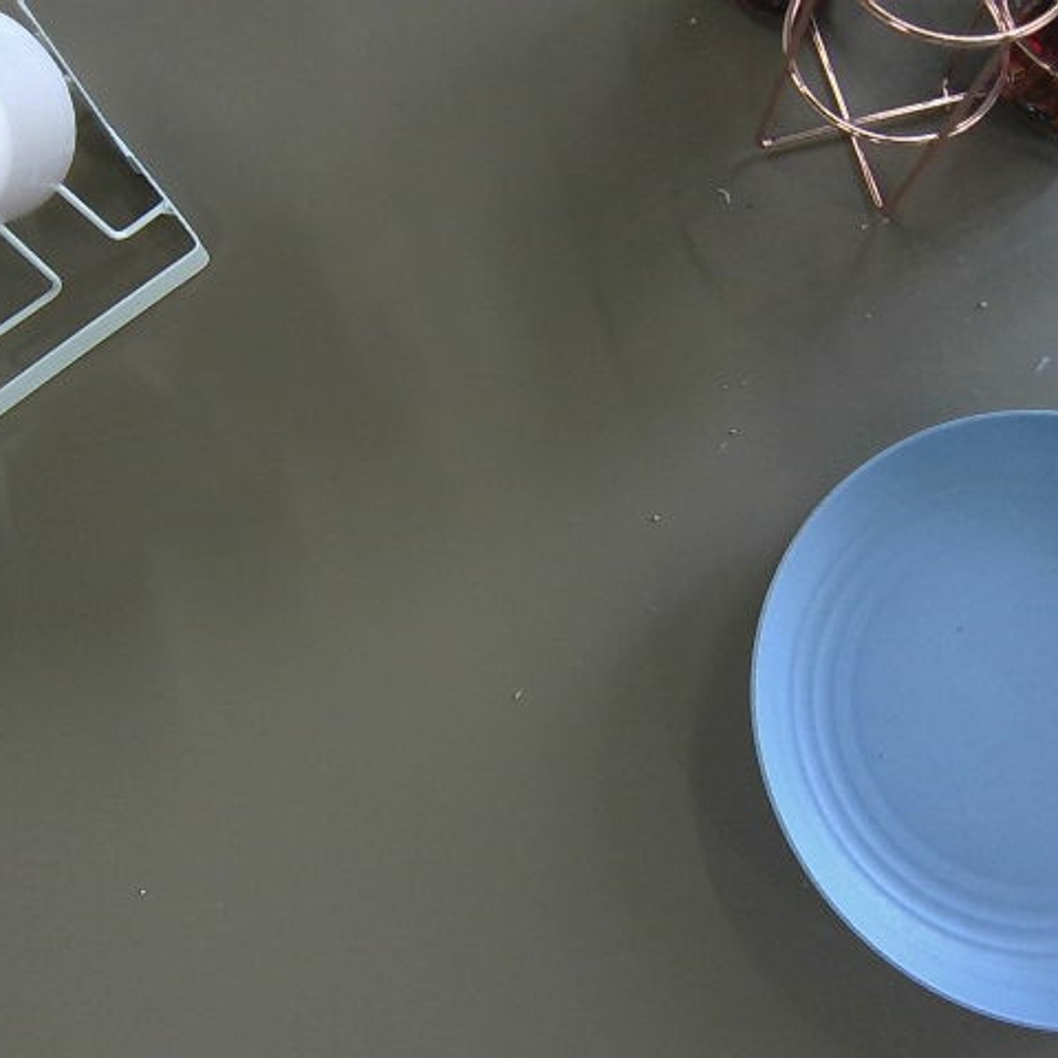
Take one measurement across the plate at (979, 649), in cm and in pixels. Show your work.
Physical size ≈ 21.7 cm
Edge pixels: (977, 417), (977, 1010)
Size in the image = 1010 - 417 = 593 px
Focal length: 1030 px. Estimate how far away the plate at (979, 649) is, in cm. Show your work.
Depth = focal length × physical size / size in the image = 1030 × 21.7 / 593 = 37.7 cm
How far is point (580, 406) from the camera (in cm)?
42.9
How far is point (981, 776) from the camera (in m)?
0.394
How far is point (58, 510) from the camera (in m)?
0.425
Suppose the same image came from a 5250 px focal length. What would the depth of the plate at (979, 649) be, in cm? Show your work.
Depth = focal length × physical size / size in the image = 5250 × 21.7 / 593 = 192.1 cm
